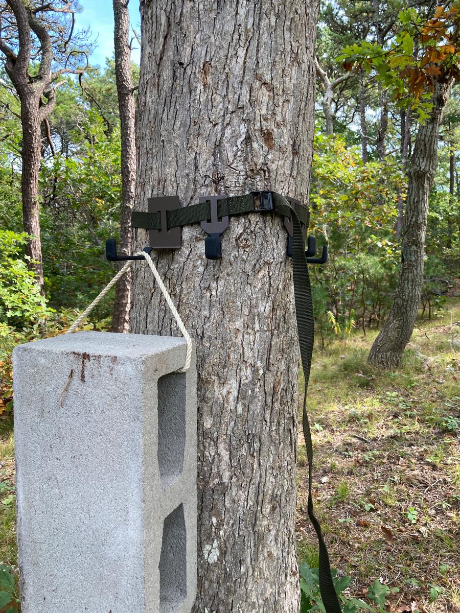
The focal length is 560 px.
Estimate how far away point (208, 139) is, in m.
0.760
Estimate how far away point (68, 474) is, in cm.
69.3
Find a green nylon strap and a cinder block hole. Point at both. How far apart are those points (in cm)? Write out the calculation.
Green nylon strap: pixel (206, 211), depth ~ 75.7 cm
Cinder block hole: pixel (170, 425), depth ~ 73.7 cm
Difference across the image ~ 28.7 cm
Depth difference = 75.7 - 73.7 = 2.0 cm
Straight-line distance = sqrt(difference across the image**2 + depth difference**2) = sqrt(28.7**2 + 2.0**2) = 28.8 cm
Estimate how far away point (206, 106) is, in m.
0.757
